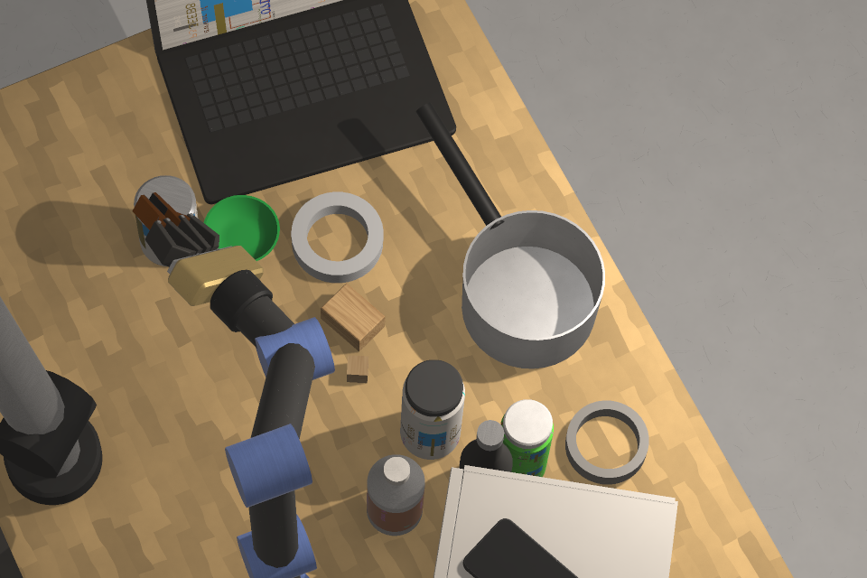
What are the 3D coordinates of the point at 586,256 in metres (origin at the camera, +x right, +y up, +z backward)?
(0.186, 0.040, -3.119)

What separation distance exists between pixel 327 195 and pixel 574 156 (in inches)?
43.12

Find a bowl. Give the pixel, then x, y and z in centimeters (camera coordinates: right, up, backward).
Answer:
(245, 224), at (-23.3, 8.0, -317.6)

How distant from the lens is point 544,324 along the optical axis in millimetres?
3134

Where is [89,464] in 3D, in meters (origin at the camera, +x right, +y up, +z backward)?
(-0.402, -0.206, -3.009)

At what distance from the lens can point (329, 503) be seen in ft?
9.96

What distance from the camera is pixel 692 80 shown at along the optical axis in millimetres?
4267

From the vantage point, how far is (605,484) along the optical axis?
3.06 m

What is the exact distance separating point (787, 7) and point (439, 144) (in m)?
1.39

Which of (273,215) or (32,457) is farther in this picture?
(273,215)

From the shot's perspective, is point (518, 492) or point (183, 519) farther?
point (183, 519)

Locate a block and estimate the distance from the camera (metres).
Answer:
[352, 317], 3.097 metres

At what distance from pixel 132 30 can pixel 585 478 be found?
1539 millimetres

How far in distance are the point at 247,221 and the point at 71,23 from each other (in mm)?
1211

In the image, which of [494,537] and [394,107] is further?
[394,107]

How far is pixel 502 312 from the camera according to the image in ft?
10.30

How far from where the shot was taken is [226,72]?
3.25 m

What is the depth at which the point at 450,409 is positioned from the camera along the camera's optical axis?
2.93 m

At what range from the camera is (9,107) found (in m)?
3.24
